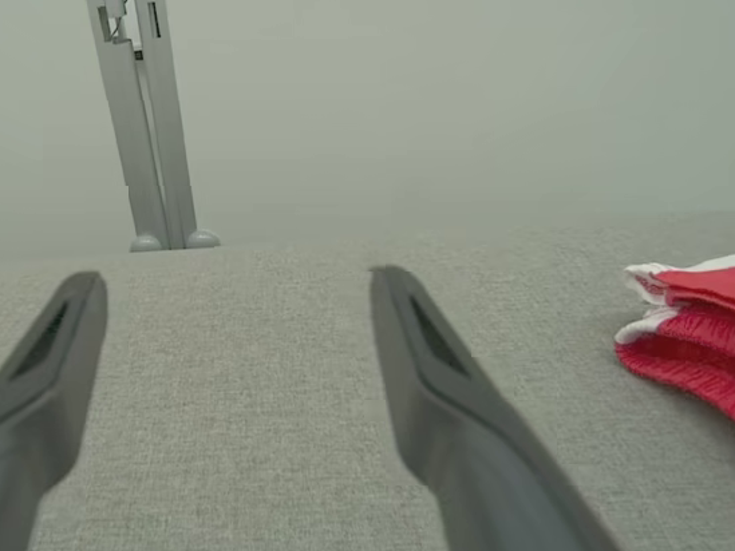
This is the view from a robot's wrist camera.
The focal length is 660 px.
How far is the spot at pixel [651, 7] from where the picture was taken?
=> Estimated at 700 mm.
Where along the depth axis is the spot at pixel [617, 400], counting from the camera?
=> Depth: 324 mm.
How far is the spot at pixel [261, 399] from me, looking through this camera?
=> Somewhere near 310 mm.
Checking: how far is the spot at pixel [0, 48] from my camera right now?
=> It's 624 mm away.
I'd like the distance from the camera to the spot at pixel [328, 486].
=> Estimated at 270 mm.
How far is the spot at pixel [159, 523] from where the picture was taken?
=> Maybe 249 mm.
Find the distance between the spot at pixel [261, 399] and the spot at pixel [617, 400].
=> Approximately 157 mm.
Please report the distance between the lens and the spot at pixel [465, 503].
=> Close to 78 mm.
